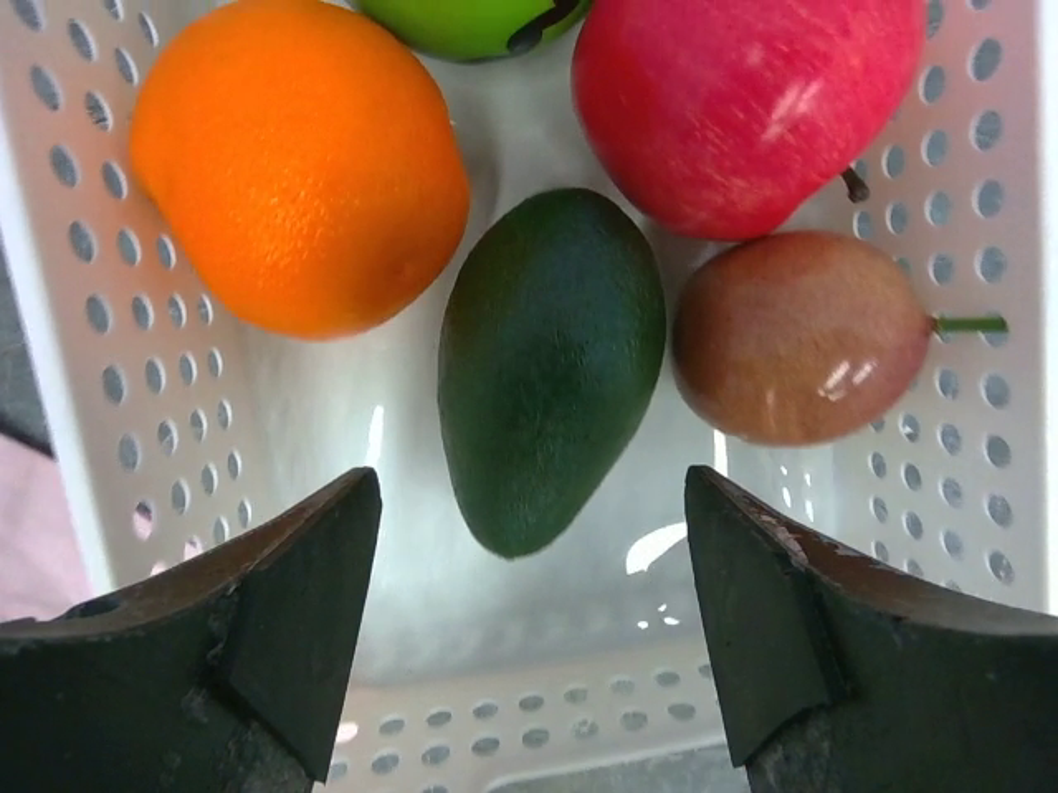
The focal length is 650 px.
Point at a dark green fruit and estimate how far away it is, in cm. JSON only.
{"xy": [552, 331], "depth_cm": 15.4}
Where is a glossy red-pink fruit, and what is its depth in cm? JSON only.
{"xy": [721, 108], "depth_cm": 13.5}
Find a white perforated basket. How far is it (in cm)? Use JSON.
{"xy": [546, 664], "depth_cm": 22.1}
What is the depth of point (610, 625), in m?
0.225
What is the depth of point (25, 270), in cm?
11.6
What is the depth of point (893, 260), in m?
0.172
